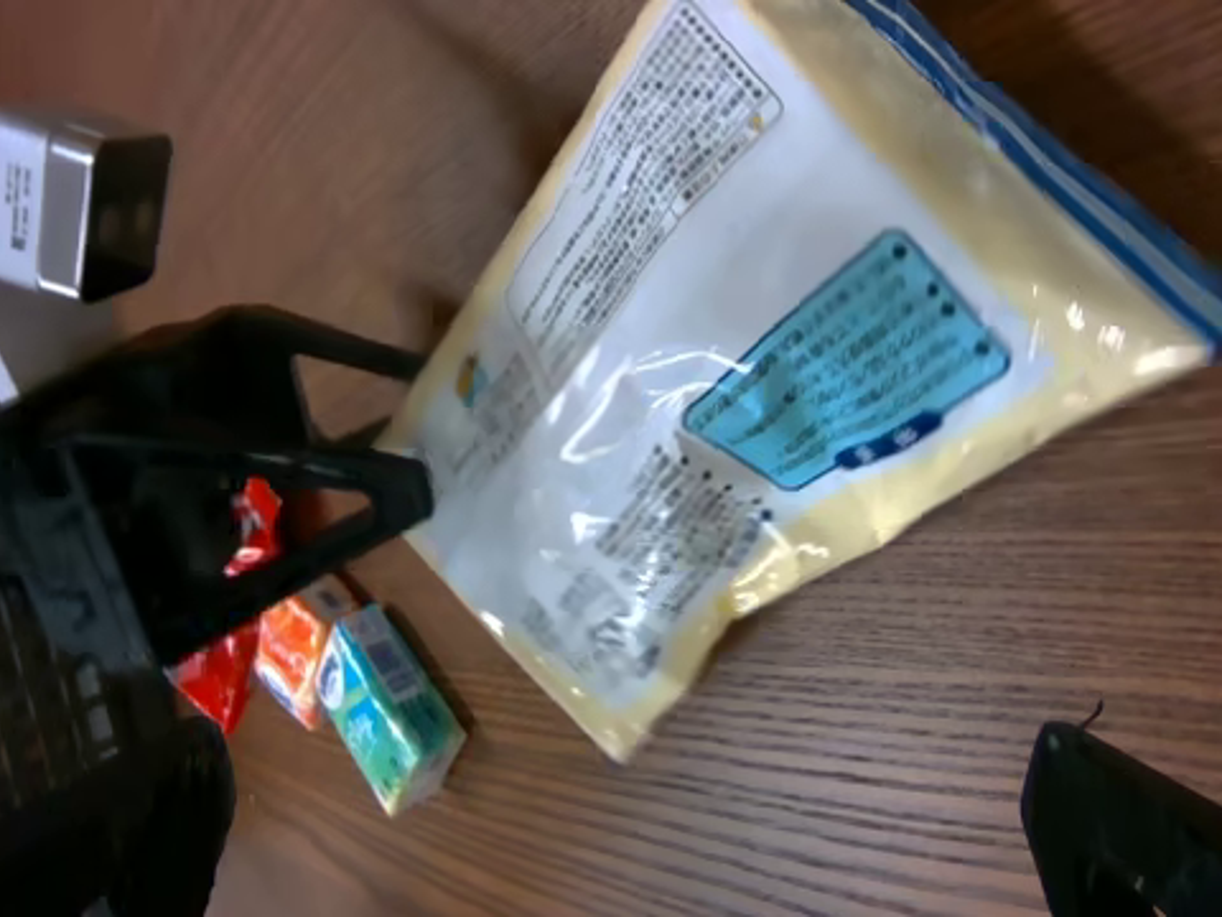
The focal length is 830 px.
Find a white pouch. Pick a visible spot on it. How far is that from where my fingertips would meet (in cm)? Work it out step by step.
Where the fingertips would meet: at (626, 760), depth ≈ 9.5 cm
White pouch: at (826, 289), depth ≈ 15.7 cm
Forward = object depth − fingertip depth = 15.7 − 9.5 = 6.2 cm
Right of the fingertips ≈ 3.8 cm
Down from the fingertips ≈ -6.7 cm
Total distance = √(forward² + right² + down²) = √(6.2² + 3.8² + (-6.7)²) = 9.9 cm
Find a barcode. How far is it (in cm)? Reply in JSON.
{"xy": [395, 673], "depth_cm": 34.4}
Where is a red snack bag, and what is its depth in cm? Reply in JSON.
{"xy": [215, 673], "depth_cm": 43.4}
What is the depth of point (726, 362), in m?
0.17
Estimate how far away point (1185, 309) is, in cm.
12.6
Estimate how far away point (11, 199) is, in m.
0.19
